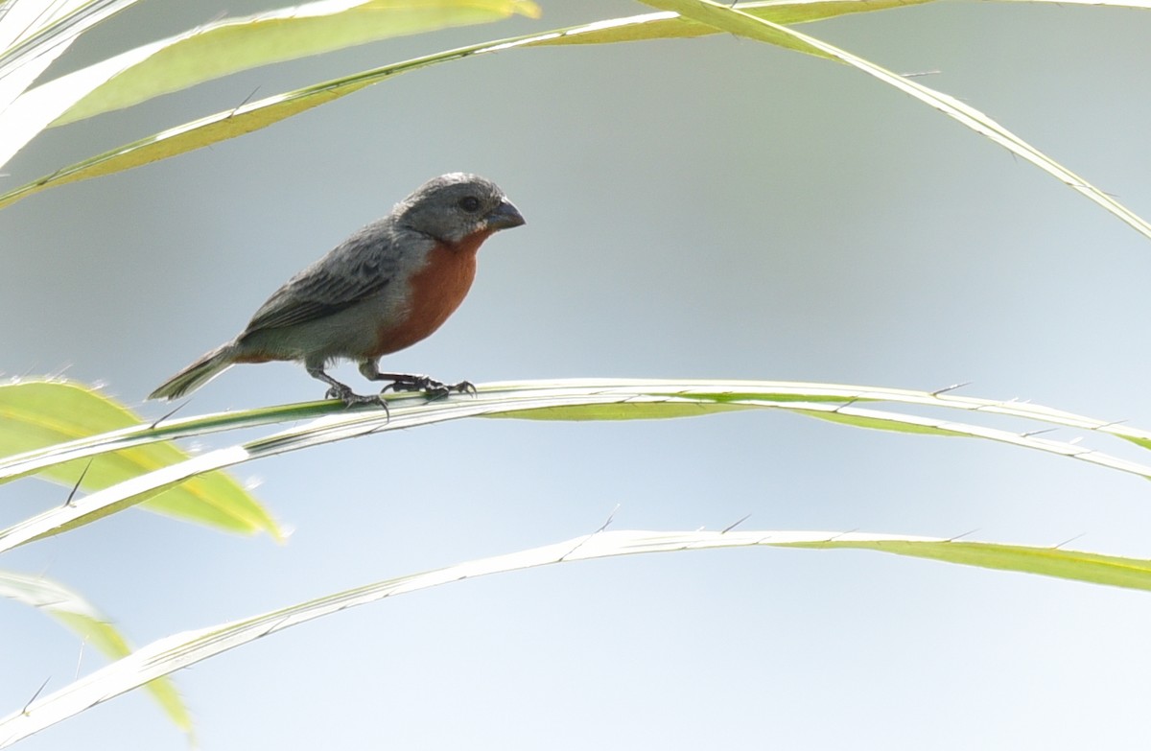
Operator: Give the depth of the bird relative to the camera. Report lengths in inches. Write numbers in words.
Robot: Seventeen inches.
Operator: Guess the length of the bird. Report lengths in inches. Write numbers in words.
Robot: Four inches.
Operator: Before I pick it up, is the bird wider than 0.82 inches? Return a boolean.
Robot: True
